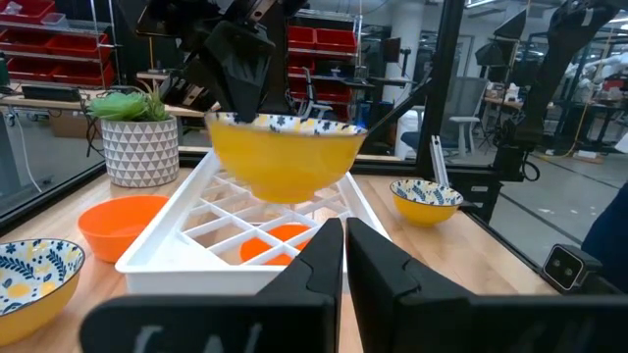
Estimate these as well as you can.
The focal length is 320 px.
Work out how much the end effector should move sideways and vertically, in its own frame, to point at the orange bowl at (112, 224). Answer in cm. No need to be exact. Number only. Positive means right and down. -29, 15
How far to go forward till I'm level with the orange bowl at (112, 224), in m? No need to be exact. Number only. 0.29
